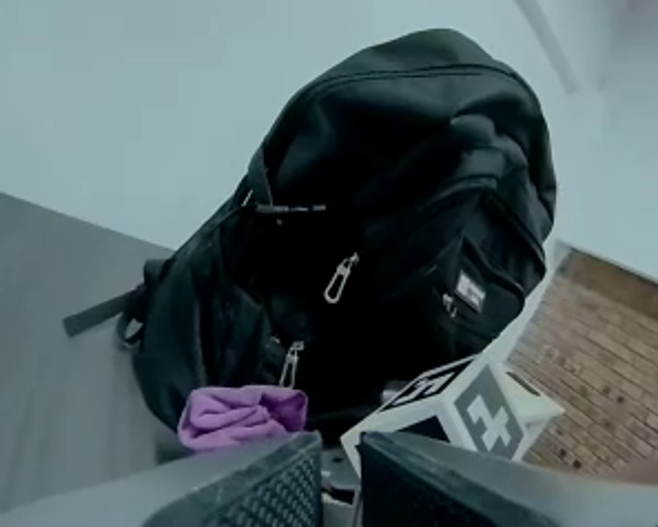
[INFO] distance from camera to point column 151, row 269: 37.7 centimetres
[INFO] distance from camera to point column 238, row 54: 72.4 centimetres
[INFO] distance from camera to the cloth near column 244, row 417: 24.4 centimetres
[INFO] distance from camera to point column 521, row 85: 25.6 centimetres
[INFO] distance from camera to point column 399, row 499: 8.4 centimetres
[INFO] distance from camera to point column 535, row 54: 116.9 centimetres
